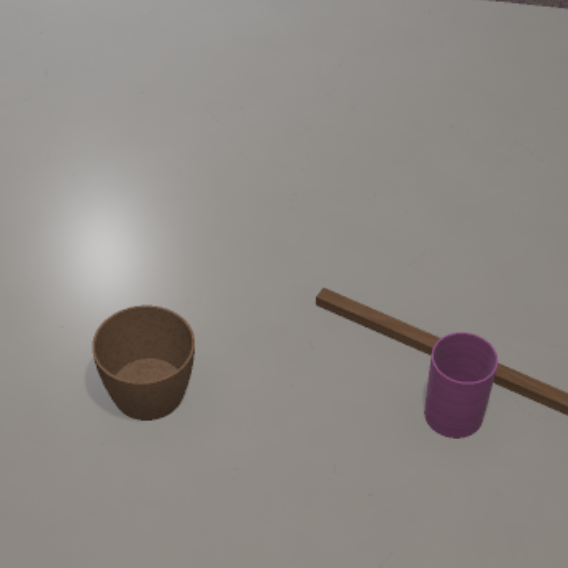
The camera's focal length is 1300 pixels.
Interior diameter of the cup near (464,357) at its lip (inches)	1.8 inches
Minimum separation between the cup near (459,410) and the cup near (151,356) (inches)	6.9 inches
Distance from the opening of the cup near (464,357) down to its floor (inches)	2.6 inches
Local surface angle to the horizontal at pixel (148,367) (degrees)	1°
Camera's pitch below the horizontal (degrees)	48°
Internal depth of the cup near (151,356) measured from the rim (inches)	2.0 inches
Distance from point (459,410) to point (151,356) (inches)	9.7 inches
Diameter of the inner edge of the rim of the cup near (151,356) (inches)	2.8 inches
